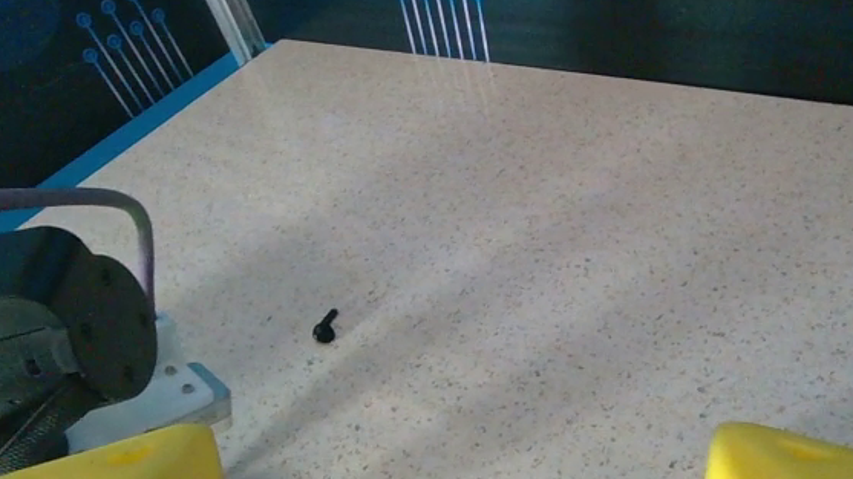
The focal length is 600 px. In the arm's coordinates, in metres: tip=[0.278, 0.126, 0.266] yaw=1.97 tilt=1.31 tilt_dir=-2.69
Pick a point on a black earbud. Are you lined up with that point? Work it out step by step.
Black earbud: at (325, 326)
Spot straight below the gripper: below the picture
Gap right in the picture: about -0.150 m
Gap up in the picture: about 0.247 m
Picture right, in the arm's axes = (cos(yaw), sin(yaw)) = (cos(1.97), sin(1.97)) = (-0.389, 0.921)
Picture up, in the arm's axes = (-sin(yaw), cos(yaw)) = (-0.921, -0.389)
Move = gap right * picture right + gap up * picture up = -0.150 * (-0.389, 0.921) + 0.247 * (-0.921, -0.389) = (-0.169, -0.234) m
Goal = tip + move = (0.278, 0.126) + (-0.169, -0.234) = (0.109, -0.108) m
Length of the move = sqrt((-0.169)^2 + (-0.234)^2) = 0.289 m
Lined up (within 0.02 m)? 0.289 >= 0.02, so no
